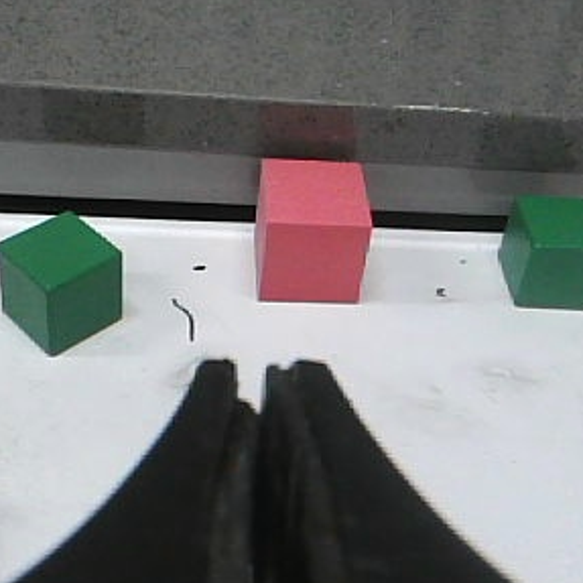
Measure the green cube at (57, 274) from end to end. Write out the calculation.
Actual span ≈ 6.4 cm
Opposite edges: (35, 229), (88, 336)
Apparent span = √((88 − 35)² + (336 − 229)²) = 119 px
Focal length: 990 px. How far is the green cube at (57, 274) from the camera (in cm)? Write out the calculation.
Depth = focal length × actual span / apparent span = 990 × 6.4 / 119 = 53.2 cm
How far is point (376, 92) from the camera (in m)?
0.59
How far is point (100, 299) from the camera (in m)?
0.53
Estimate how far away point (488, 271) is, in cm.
61.7
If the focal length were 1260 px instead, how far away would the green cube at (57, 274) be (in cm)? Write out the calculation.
Depth = focal length × actual span / apparent span = 1260 × 6.4 / 119 = 67.8 cm
